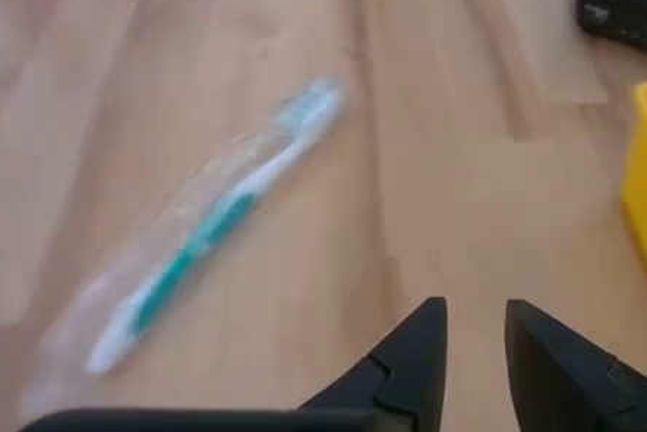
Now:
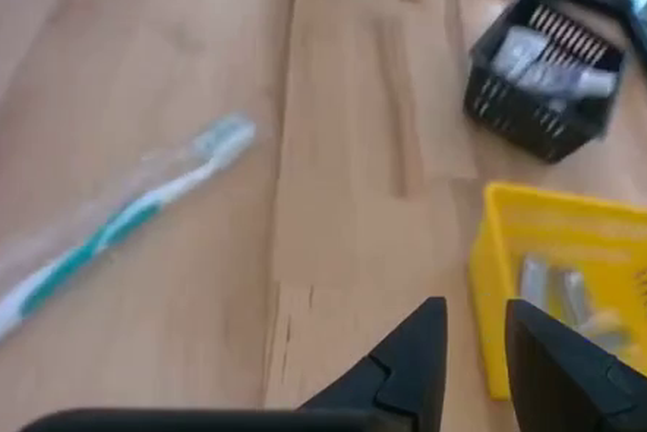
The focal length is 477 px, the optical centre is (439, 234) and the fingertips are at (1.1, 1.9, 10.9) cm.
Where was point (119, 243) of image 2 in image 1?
[220, 242]
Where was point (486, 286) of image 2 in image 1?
out of view
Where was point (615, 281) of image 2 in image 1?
out of view
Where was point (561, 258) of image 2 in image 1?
out of view
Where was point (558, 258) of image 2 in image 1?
out of view
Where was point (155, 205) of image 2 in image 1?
[250, 195]
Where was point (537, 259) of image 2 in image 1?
out of view
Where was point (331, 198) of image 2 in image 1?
[438, 153]
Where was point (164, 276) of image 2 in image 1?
[271, 270]
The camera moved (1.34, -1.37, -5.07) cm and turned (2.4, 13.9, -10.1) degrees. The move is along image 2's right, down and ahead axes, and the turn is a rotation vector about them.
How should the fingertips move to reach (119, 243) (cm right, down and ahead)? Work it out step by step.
Match in image 1: (220, 242)
Lens distortion: small
Corrected for the turn = (220, 242) rotated by (-2.4, -13.9, 10.1) degrees = (60, 209)
Parallax in x = 60 - 119 = -59 px
Pixels from centre = 60 - 439 = -379 px
Depth = (focal length × move right - pixels from centre × move ahead) / parallax = (477 × 1.34 - (-379) × (-5.07)) / (-59) = (639.18 - 1921.53) / (-59) = -1282.35 / (-59) = 21.7 cm
Right of the camera ≈ -14.8 cm
Down from the camera ≈ 0.4 cm
Offset = (right, down, depth) - fingertips = (-14.8, 0.4, 21.7) - (1.1, 1.9, 10.9) = (-15.9, -1.5, 10.8) cm
Between the fingers? no
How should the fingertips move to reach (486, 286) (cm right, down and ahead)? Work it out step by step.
Match in image 1: out of view, so can't triangulate
Estimated depth ≈ 25.8 cm
Right of the camera = (x - centre x) × depth / focal length = (486 - 439) × 25.8 / 477 = 2.5 cm
Down from the camera = (y - centre y) × depth / focal length = (286 - 234) × 25.8 / 477 = 2.8 cm
Offset = (right, down, depth) - fingertips = (2.5, 2.8, 25.8) - (1.1, 1.9, 10.9) = (1.4, 0.9, 14.9) cm
Between the fingers? no
